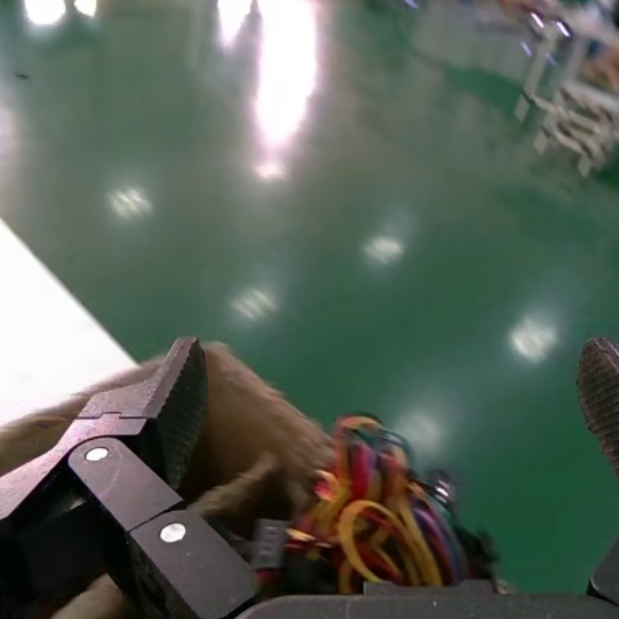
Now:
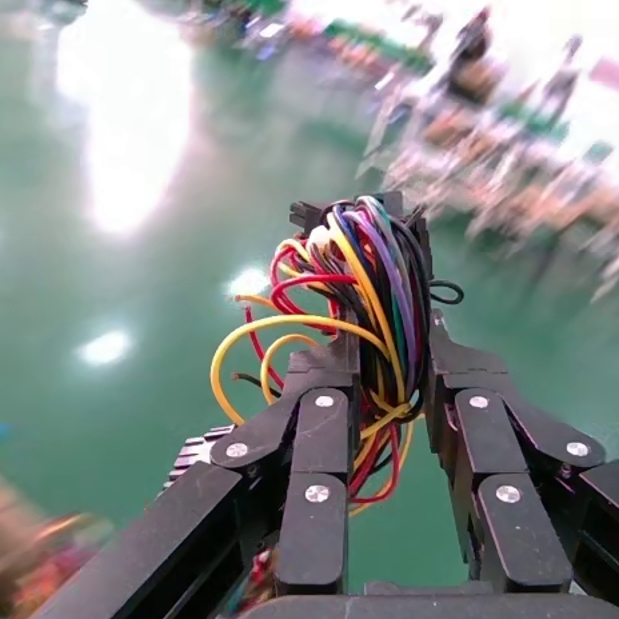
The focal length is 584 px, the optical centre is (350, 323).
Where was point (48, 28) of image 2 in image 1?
out of view
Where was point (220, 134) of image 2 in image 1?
[365, 85]
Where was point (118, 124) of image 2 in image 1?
[271, 80]
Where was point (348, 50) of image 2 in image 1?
out of view
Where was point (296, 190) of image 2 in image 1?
[447, 138]
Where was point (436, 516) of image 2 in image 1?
[611, 480]
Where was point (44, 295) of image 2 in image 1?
[212, 243]
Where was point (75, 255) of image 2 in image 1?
[238, 206]
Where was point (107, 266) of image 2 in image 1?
[267, 216]
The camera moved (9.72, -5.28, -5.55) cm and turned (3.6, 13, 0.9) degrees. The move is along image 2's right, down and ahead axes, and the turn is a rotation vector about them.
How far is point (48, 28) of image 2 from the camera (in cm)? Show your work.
Same point in image 1: out of view, so can't triangulate
Depth ≈ 445.5 cm
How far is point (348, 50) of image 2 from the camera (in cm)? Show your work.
Same point in image 1: out of view, so can't triangulate
Depth ≈ 549.9 cm
